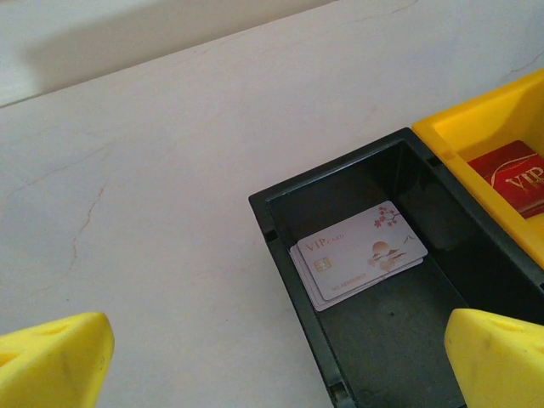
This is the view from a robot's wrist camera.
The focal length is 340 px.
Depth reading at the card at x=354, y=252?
25.7 cm
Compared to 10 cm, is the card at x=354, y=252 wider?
No
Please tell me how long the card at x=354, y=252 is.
8.4 cm
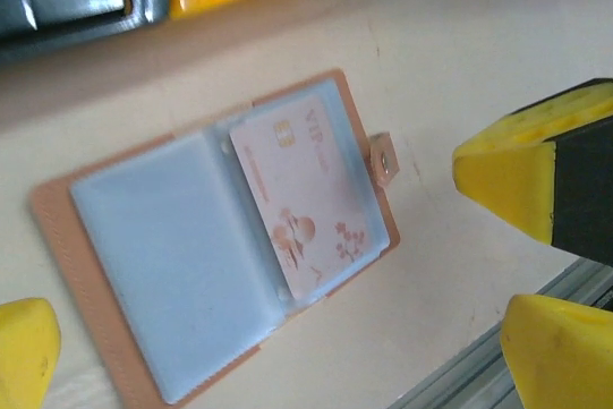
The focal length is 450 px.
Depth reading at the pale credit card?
21.1 cm
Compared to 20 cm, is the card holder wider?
No
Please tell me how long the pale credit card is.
8.7 cm
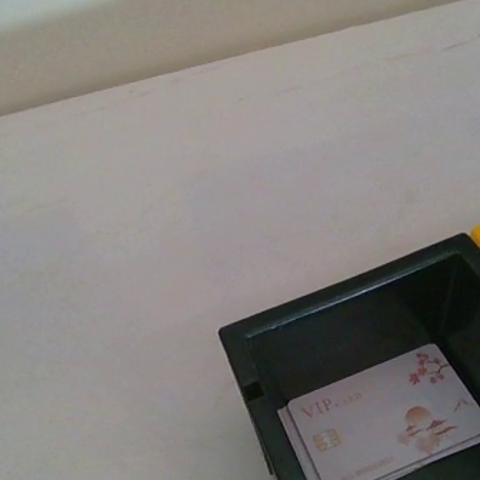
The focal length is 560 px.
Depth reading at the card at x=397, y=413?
27.7 cm
